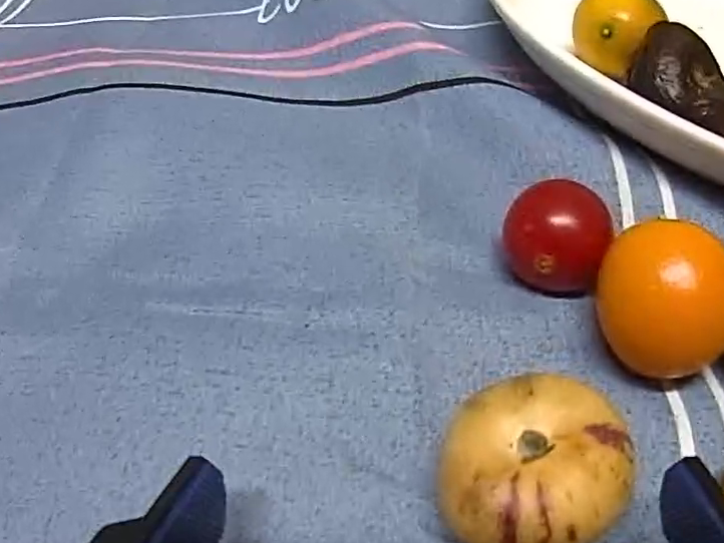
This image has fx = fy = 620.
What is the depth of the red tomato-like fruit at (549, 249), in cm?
16.6
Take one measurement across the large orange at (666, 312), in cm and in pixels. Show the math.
True size ≈ 3.9 cm
Opposite edges: (657, 381), (680, 219)
Apparent size = √((680 − 657)² + (381 − 219)²) = 164 px
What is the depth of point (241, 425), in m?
0.140
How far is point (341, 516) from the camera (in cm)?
12.8
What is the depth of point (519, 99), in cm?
20.3
